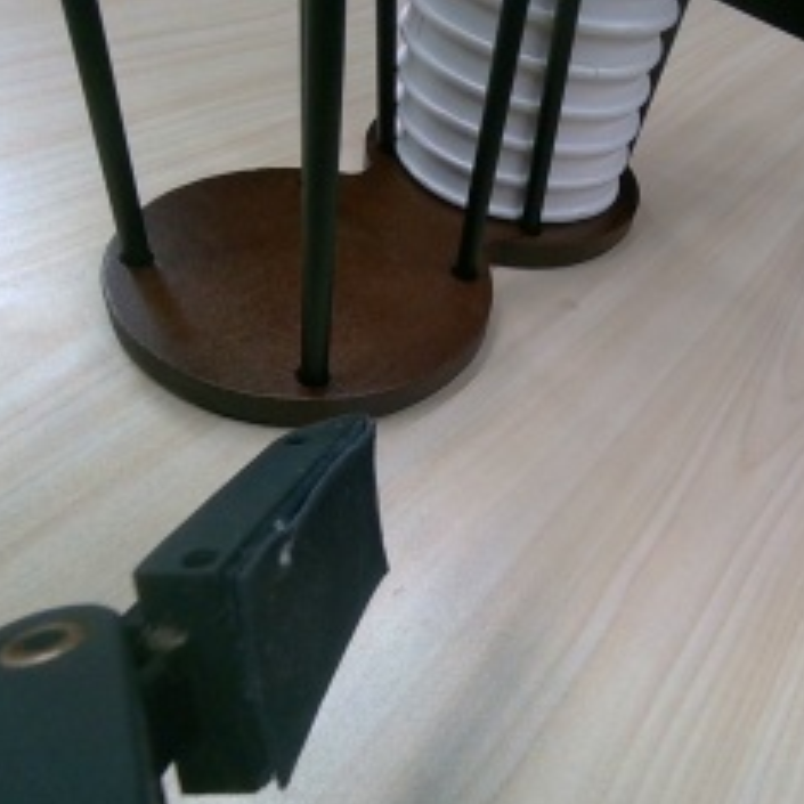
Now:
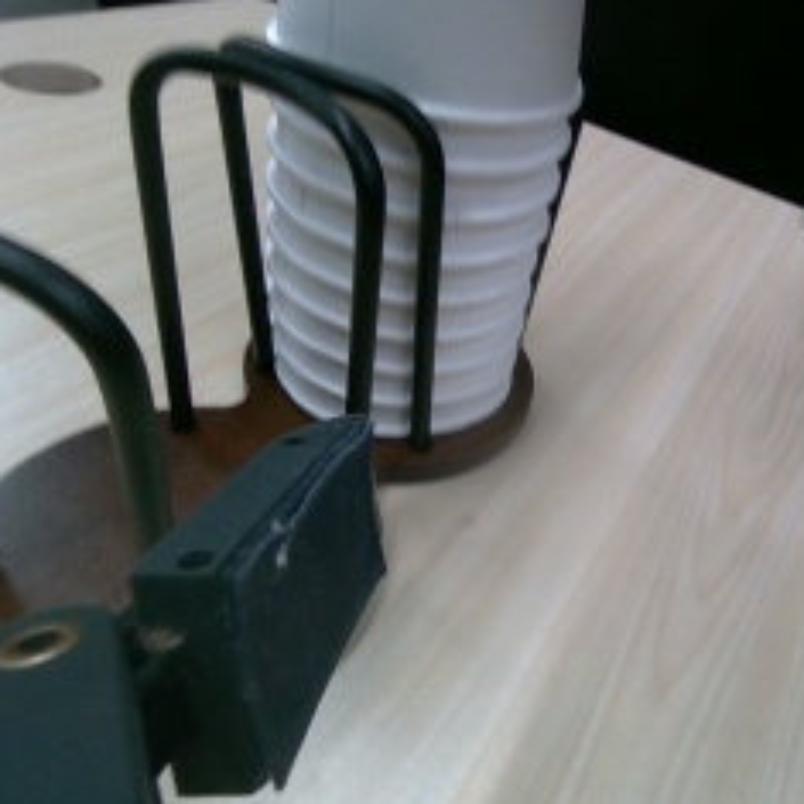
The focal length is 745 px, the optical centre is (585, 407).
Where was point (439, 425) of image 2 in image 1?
[550, 213]
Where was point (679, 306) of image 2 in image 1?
[782, 158]
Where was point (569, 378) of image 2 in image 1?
[671, 203]
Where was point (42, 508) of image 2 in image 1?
[189, 228]
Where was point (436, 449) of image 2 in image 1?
[544, 236]
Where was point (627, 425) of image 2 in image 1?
[726, 251]
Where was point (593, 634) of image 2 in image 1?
[685, 412]
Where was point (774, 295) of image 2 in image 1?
out of view
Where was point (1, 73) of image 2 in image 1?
out of view
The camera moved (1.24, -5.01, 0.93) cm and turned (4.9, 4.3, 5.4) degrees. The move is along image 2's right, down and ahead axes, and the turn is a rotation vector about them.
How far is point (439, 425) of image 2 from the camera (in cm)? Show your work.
In image 1: (550, 213)
Lens distortion: small
With the camera's turn undone = (550, 213) rotated by (-4.9, -4.3, -5.4) degrees = (480, 285)
Disparity in y = 285 − 425 = -140 px
Pixels from centre = 285 − 407 = -122 px
Depth = (focal length × move down − pixels from centre × move ahead) / disparity = (745 × (-5.01) − (-122) × 0.93) / (-140) = (-3732.45 − (-113.46)) / (-140) = -3618.99 / (-140) = 25.8 cm
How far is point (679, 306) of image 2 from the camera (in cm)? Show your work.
In image 1: (782, 158)
Lens distortion: small
With the camera's turn undone = (782, 158) rotated by (-4.9, -4.3, -5.4) degrees = (699, 216)
Disparity in y = 216 − 306 = -90 px
Pixels from centre = 216 − 407 = -191 px
Depth = (focal length × move down − pixels from centre × move ahead) / disparity = (745 × (-5.01) − (-191) × 0.93) / (-90) = (-3732.45 − (-177.63)) / (-90) = -3554.82 / (-90) = 39.5 cm
